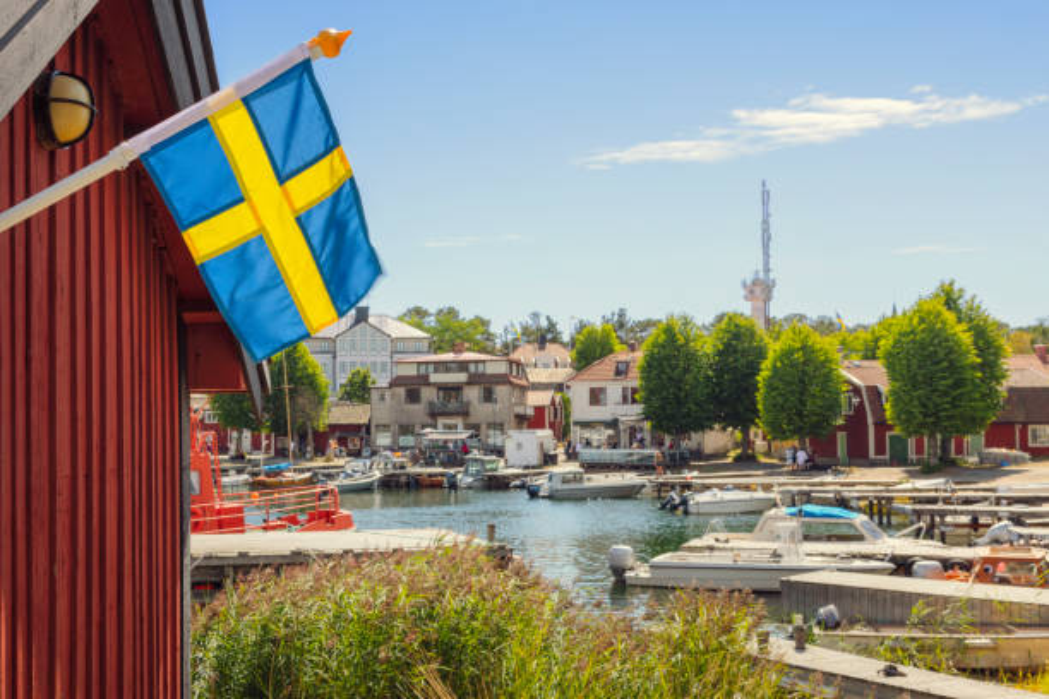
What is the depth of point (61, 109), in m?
4.871
